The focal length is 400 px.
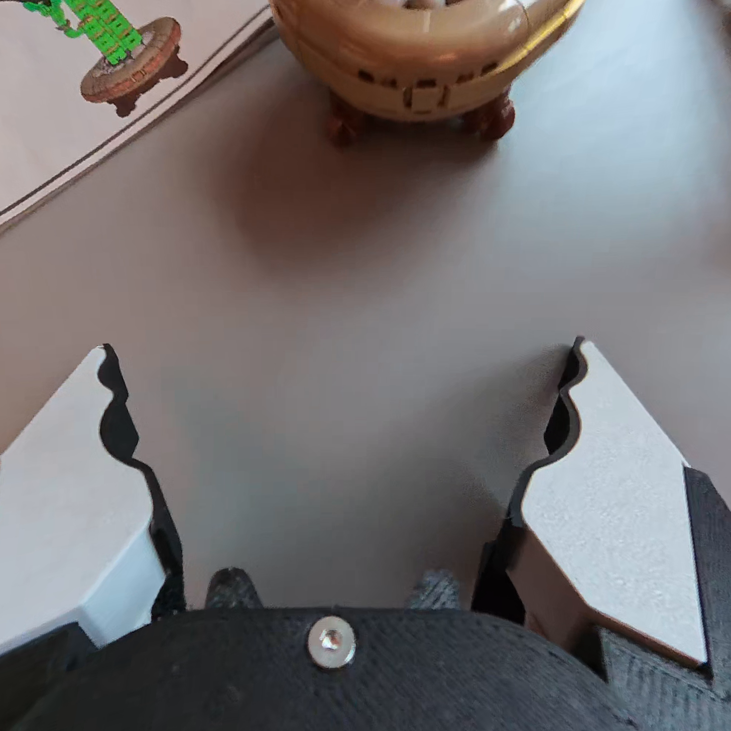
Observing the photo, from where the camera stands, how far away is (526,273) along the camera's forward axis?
0.495 ft

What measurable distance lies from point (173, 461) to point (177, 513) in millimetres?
18

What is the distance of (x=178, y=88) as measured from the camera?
176 millimetres

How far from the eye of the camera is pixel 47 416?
0.289 feet

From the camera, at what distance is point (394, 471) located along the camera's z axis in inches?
5.40

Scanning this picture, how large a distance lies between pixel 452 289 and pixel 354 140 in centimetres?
7.6

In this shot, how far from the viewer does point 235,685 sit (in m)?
0.05

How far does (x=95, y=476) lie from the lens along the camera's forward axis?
75 millimetres

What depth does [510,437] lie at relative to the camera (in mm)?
138

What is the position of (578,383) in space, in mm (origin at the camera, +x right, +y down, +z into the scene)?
(52, 4, 103)

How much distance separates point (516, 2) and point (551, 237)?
0.07 metres

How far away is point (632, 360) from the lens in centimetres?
14.2

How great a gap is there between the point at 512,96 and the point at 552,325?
9.9 cm

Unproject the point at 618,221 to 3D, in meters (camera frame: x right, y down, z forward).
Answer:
(0.092, -0.053, 0.153)

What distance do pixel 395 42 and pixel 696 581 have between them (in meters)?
0.14

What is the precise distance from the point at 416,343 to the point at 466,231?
4.8cm

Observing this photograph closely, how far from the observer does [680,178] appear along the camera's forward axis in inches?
6.14

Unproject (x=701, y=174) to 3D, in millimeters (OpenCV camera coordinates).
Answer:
(123, -71, 156)
